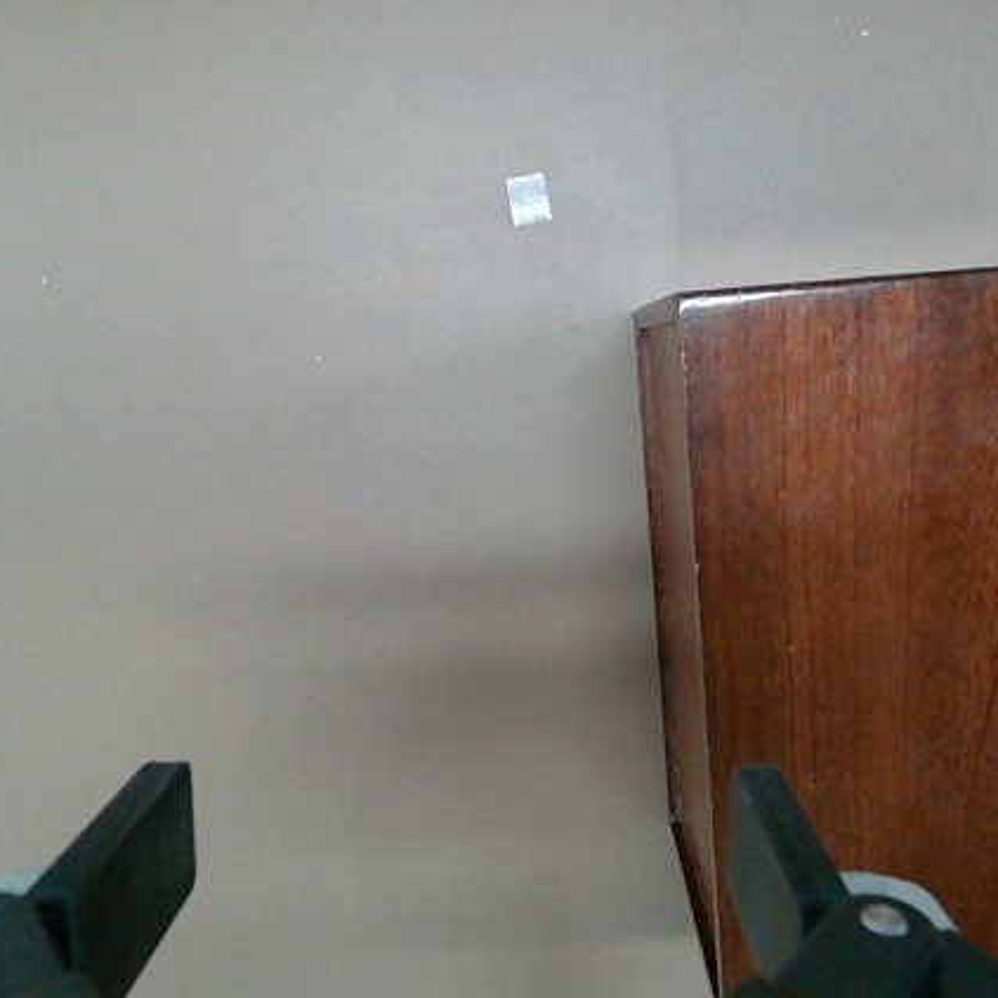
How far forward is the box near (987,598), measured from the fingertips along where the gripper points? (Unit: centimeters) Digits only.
21.2
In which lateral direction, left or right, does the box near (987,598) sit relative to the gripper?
right
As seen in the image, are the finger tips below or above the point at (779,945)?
above
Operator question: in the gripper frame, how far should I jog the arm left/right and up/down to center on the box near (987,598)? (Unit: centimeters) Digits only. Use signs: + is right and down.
[20.3, 2.1]
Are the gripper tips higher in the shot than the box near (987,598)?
no
